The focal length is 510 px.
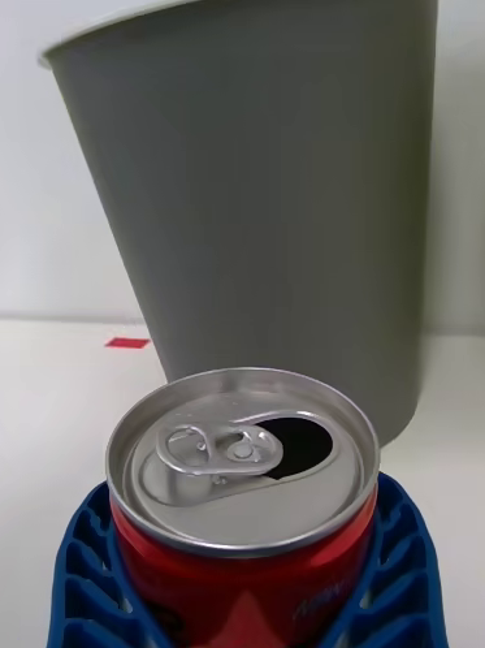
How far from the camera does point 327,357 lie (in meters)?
0.251

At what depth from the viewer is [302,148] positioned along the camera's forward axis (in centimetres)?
19.8

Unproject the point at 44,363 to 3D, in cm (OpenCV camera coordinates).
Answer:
(-18.7, 3.7, 48.5)

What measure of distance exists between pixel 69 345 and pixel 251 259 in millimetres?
347

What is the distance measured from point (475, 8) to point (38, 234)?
0.449 metres

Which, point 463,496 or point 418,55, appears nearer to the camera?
point 418,55

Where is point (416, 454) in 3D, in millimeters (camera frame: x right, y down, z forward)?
(96, 72, 282)

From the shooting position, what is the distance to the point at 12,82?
0.467 metres

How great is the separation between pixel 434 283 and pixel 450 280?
1.2cm

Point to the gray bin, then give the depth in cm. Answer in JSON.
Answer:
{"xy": [268, 171], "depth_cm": 20.1}

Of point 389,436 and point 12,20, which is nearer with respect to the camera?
point 389,436

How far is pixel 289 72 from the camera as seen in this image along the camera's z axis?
0.181 m

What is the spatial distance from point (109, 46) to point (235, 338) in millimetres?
135

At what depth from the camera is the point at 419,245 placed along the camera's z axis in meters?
0.263

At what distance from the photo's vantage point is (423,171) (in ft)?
0.800

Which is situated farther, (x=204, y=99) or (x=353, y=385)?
(x=353, y=385)

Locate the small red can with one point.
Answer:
[245, 502]

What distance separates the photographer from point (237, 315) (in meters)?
0.241

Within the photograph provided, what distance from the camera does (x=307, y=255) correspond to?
22.4 centimetres
